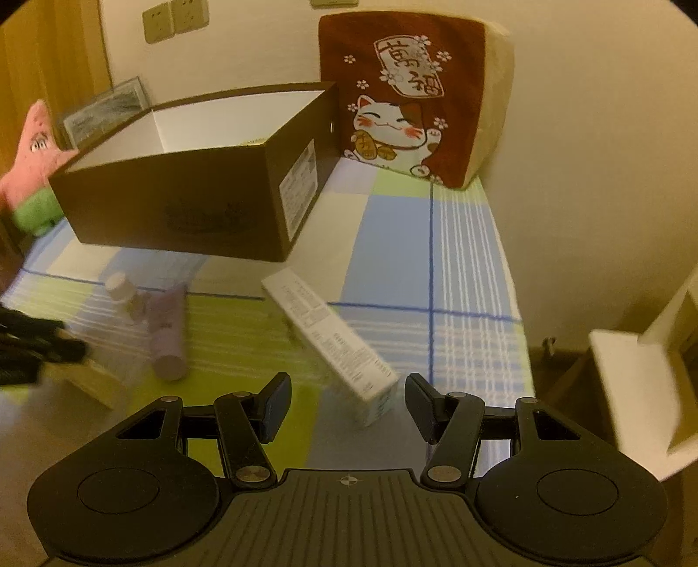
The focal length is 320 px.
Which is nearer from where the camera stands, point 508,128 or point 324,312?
point 324,312

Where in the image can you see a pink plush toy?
(33,153)

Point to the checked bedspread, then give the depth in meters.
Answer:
[458, 244], 0.318 meters

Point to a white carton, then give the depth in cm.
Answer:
[330,338], 20.3 cm

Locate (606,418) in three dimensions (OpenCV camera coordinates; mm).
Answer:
(582, 262, 530)

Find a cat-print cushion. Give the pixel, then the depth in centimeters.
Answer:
(410, 96), 33.5 centimeters

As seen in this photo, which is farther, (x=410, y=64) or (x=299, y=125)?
(x=410, y=64)

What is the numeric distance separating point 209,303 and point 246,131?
31.7 cm

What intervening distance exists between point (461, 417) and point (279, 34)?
26.10 inches

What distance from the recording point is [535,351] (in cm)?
100.2

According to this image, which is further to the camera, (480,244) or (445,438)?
(480,244)

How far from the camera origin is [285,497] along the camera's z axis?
51 millimetres

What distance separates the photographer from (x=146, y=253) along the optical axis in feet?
1.07

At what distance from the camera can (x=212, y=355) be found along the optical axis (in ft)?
0.78

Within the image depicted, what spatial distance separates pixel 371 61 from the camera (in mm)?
325

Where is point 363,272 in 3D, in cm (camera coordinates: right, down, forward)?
(1.3, -2.6, 29.3)

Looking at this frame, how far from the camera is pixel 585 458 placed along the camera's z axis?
5.2 centimetres

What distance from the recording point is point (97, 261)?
324mm

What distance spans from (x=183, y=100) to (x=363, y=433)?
539 millimetres

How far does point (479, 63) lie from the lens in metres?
0.26

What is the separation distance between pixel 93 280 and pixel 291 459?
0.32m
